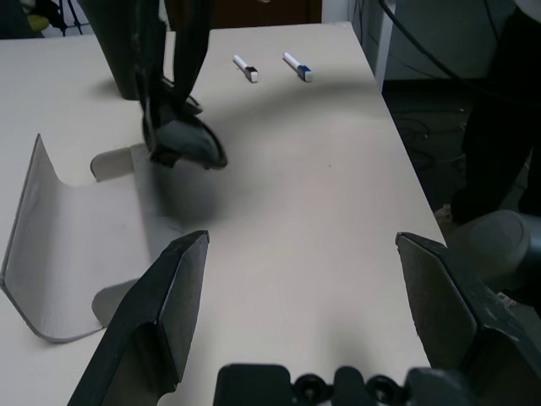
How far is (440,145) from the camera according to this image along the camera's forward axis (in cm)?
146.6

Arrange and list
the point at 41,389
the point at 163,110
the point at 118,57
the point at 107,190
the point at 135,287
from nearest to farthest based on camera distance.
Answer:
the point at 135,287, the point at 41,389, the point at 163,110, the point at 107,190, the point at 118,57

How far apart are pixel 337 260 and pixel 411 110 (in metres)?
1.743

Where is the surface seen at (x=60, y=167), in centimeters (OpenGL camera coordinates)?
(-20.1, 3.7, -31.3)

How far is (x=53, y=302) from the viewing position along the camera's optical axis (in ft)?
0.624

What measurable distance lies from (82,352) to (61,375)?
0.043ft

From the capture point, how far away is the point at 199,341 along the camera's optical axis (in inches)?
6.77

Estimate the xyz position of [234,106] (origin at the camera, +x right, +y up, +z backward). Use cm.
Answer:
(-4.3, 11.6, -38.8)

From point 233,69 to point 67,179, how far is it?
0.951ft

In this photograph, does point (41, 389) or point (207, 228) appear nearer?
point (41, 389)

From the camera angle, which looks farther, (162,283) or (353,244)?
(353,244)

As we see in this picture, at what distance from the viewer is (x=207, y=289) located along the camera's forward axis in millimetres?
196

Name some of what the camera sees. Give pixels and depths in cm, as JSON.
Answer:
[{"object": "open case", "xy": [79, 228], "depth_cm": 24.4}]

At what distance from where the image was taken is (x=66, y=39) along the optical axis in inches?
28.31

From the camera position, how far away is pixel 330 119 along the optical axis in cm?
34.7

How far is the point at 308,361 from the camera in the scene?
0.160 m

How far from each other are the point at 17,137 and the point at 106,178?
170mm

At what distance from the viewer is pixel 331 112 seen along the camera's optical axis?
361 millimetres
